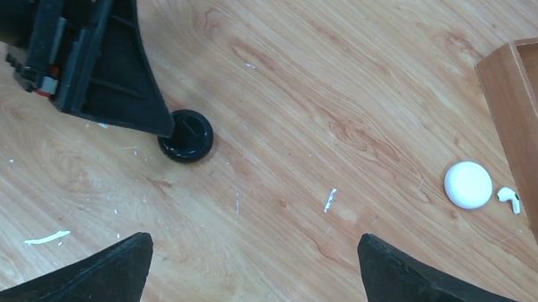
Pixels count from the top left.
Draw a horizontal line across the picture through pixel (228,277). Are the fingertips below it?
No.
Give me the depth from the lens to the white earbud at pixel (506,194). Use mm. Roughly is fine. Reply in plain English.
Around 369 mm.
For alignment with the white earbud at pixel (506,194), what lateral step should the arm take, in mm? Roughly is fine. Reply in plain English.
260 mm right, approximately.
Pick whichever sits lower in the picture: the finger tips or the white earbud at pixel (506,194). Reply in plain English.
In the picture, the finger tips appear lower than the white earbud at pixel (506,194).
